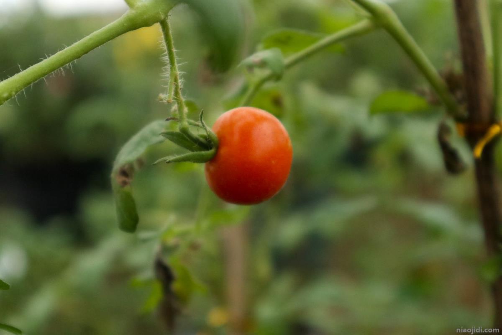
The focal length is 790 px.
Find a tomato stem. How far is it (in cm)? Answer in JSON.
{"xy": [178, 85], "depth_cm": 20.2}
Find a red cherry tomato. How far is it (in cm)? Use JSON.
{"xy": [249, 156], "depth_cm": 21.6}
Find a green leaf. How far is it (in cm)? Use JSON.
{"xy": [128, 171], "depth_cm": 22.6}
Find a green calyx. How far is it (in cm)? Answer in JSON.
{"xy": [191, 143], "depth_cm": 21.2}
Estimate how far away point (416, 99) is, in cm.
27.2
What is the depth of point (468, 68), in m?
0.257
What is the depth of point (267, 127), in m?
0.220
